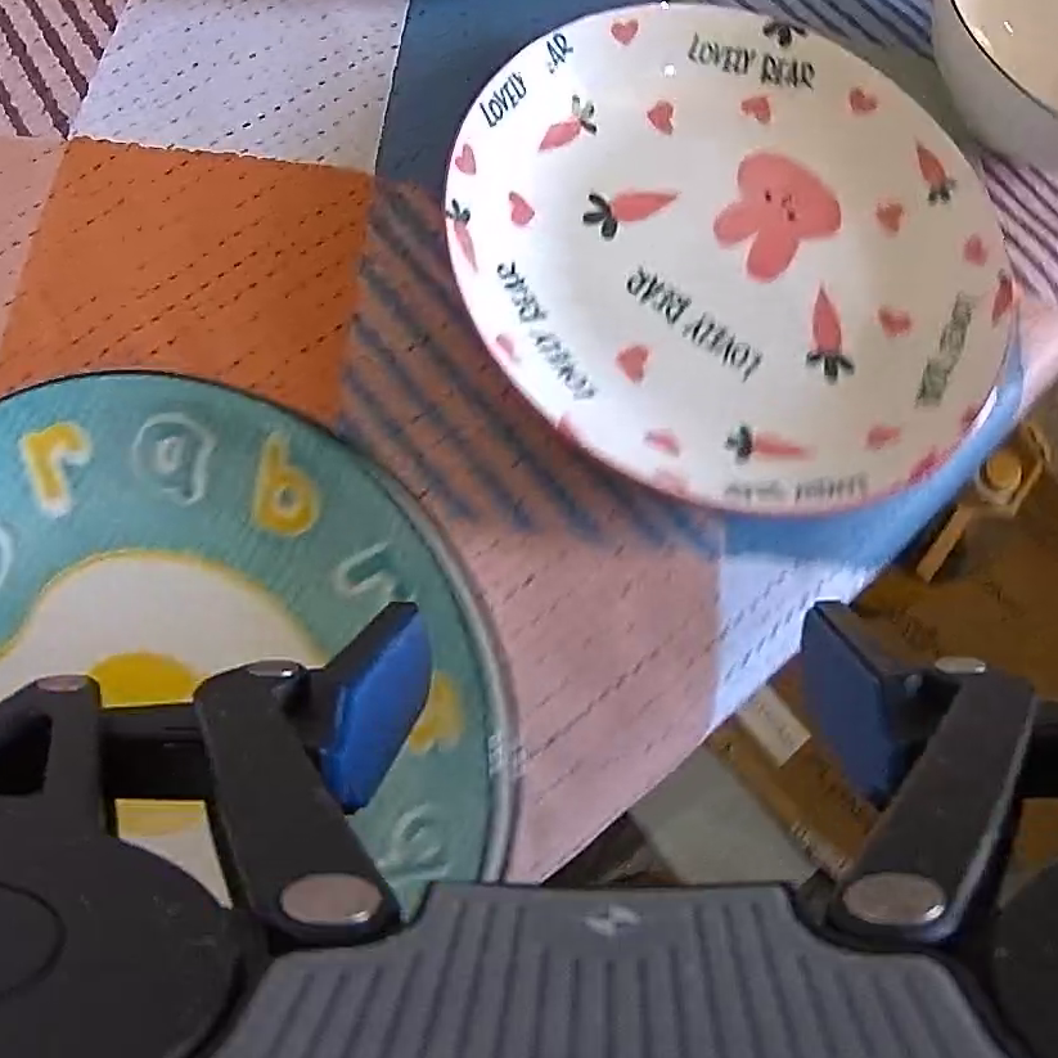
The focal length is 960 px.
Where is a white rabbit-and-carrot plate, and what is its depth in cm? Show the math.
Pixel: (724, 261)
Endpoints: (486, 85), (972, 433)
Span in pixels = √((972 - 486)² + (433 - 85)²) = 598 px
Physical span ≈ 19.9 cm
Depth = focal length · physical span / span in pixels = 960 · 19.9 / 598 = 31.9 cm
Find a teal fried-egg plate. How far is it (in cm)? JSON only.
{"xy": [145, 557], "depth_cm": 24.8}
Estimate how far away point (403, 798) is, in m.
0.23
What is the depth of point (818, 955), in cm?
5.5
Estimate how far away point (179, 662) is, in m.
0.24
